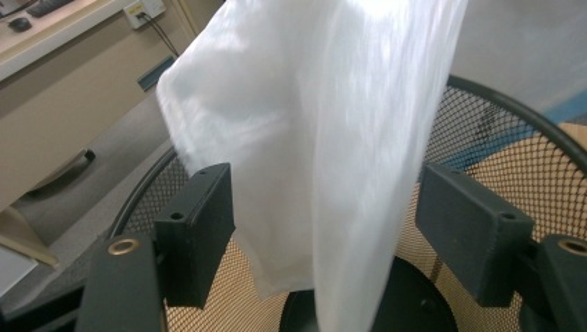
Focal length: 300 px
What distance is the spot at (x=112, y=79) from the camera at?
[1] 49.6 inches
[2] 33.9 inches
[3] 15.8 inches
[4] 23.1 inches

1

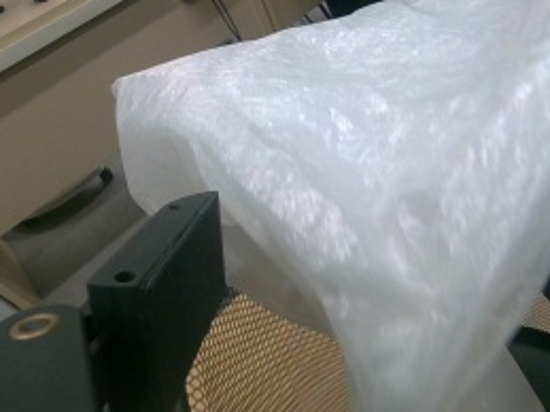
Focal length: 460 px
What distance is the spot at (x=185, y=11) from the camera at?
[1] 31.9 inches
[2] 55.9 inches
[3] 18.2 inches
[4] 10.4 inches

2

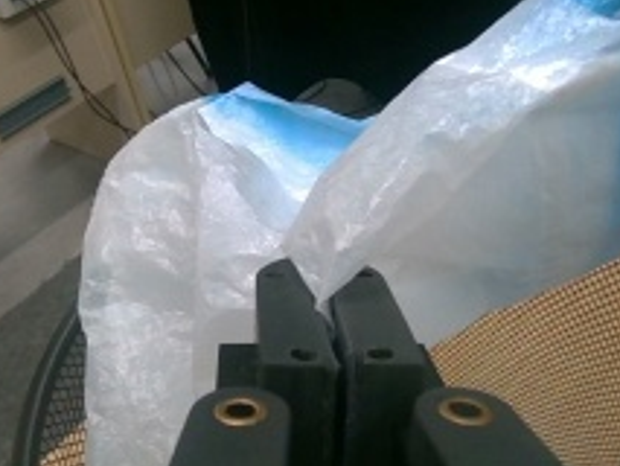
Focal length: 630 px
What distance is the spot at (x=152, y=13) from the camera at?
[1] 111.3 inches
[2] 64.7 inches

2

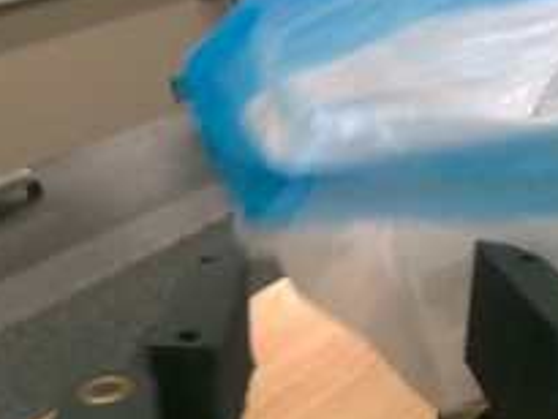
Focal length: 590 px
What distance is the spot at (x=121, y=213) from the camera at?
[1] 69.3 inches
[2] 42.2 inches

1

